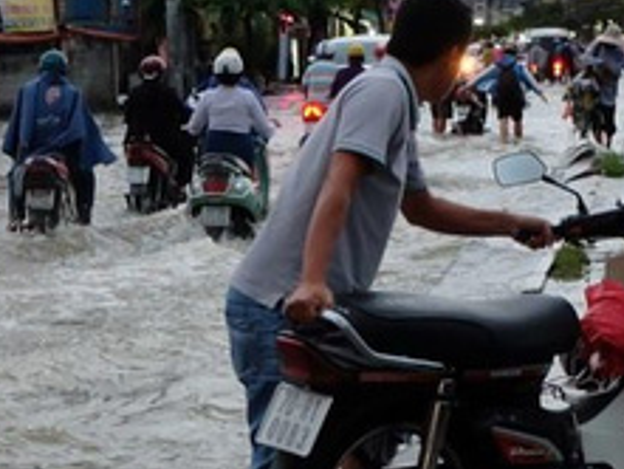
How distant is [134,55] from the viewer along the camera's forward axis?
47289 mm

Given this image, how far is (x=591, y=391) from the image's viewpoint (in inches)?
231

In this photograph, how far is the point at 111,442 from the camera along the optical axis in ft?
27.1

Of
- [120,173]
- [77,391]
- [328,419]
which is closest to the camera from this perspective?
[328,419]

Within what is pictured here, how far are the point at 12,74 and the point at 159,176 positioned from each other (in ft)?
81.1

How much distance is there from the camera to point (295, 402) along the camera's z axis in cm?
514

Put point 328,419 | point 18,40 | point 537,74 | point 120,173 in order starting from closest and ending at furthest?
point 328,419 < point 120,173 < point 18,40 < point 537,74

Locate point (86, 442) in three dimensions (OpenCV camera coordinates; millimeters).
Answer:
(-872, 801, 8267)

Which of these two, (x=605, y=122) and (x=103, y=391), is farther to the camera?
(x=605, y=122)

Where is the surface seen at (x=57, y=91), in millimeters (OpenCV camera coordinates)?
(-1906, -1069, 16118)

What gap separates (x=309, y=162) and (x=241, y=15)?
4225 cm

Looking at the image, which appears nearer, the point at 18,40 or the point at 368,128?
the point at 368,128

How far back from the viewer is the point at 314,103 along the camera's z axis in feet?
77.3

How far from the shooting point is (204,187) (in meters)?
16.1

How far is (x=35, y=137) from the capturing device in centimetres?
1615

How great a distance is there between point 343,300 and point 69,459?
2.89m

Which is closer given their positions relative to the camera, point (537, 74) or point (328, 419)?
point (328, 419)

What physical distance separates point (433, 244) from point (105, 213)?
467 cm

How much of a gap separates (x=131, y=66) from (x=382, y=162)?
41.7m

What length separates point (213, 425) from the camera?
8.60 m

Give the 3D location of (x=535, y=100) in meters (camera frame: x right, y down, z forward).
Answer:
(4.96, -2.98, 47.95)

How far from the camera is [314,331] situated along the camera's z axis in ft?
16.7

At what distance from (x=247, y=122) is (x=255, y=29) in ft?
108
